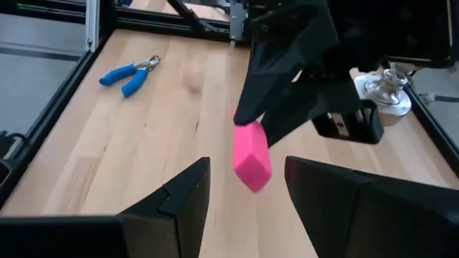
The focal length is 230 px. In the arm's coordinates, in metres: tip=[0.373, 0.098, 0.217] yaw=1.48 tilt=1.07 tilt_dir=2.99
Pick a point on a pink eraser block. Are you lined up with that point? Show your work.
Pink eraser block: pixel (251, 158)
Where the gripper would land if it went straight down: (250, 169)
Error right in the image ~ 0.001 m
Error up in the image ~ 0.004 m
Image right, in the arm's axes = (cos(yaw), sin(yaw)) = (cos(1.48), sin(1.48)) = (0.091, 0.996)
Image up, in the arm's axes = (-sin(yaw), cos(yaw)) = (-0.996, 0.091)
Move = error right * image right + error up * image up = 0.001 * (0.091, 0.996) + 0.004 * (-0.996, 0.091) = (-0.004, 0.001) m
Target = tip + move = (0.373, 0.098) + (-0.004, 0.001) = (0.369, 0.099) m
Distance to move = sqrt((-0.004)**2 + 0.001**2) = 0.004 m
Lined up (within 0.02 m)? 0.004 < 0.02, so yes
